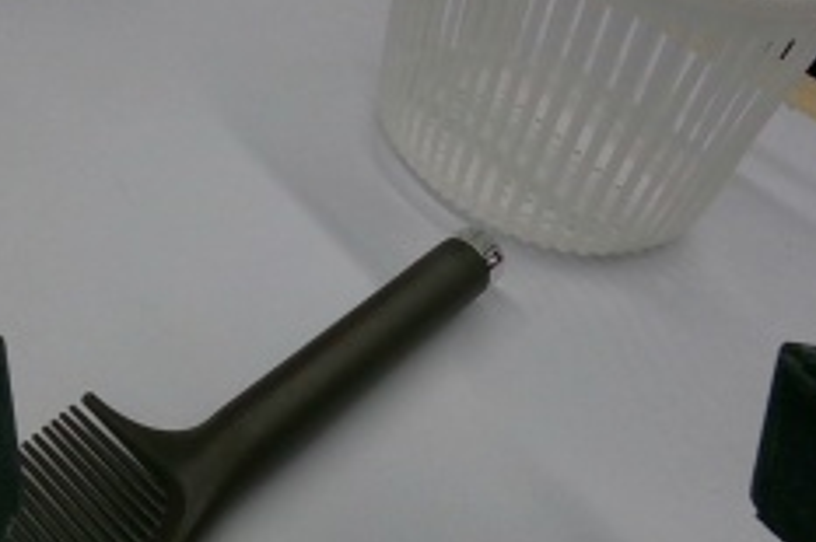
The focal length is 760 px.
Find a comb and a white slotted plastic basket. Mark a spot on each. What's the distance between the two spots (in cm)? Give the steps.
Comb: pixel (159, 494), depth ~ 16.1 cm
White slotted plastic basket: pixel (611, 78), depth ~ 20.0 cm
Difference in the image plane ~ 15.0 cm
Depth difference = 20.0 - 16.1 = 3.9 cm
Total distance = sqrt(difference in the image plane**2 + depth difference**2) = sqrt(15.0**2 + 3.9**2) = 15.5 cm
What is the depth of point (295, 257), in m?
0.235
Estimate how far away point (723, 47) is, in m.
0.187
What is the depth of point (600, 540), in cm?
17.8
